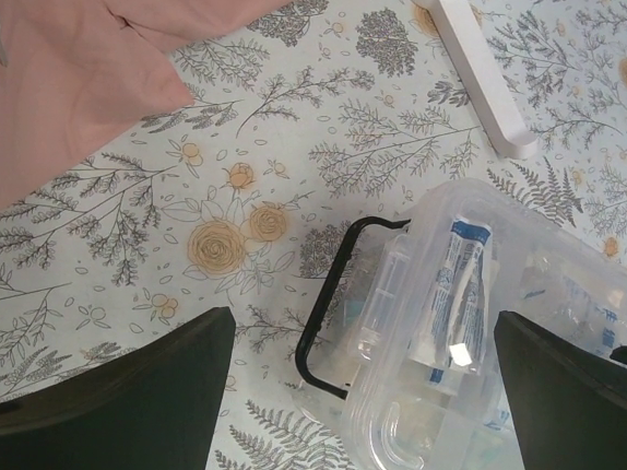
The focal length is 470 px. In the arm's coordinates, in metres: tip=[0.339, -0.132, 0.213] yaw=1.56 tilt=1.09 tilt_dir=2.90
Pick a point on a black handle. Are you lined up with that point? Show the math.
Black handle: pixel (342, 256)
Going straight down, the gripper lands at: (251, 330)
Error right in the picture ≈ 0.041 m
Error up in the picture ≈ 0.044 m
Picture right, in the arm's axes = (cos(yaw), sin(yaw)) = (cos(1.56), sin(1.56)) = (0.011, 1.000)
Picture up, in the arm's axes = (-sin(yaw), cos(yaw)) = (-1.000, 0.011)
Move = error right × picture right + error up × picture up = 0.041 × (0.011, 1.000) + 0.044 × (-1.000, 0.011) = (-0.044, 0.041) m
New position = tip + move = (0.339, -0.132) + (-0.044, 0.041) = (0.295, -0.091) m
Length of the move = √((-0.044)² + 0.041²) = 0.060 m
Lined up (within 0.02 m)? 0.060 ≥ 0.02, so no
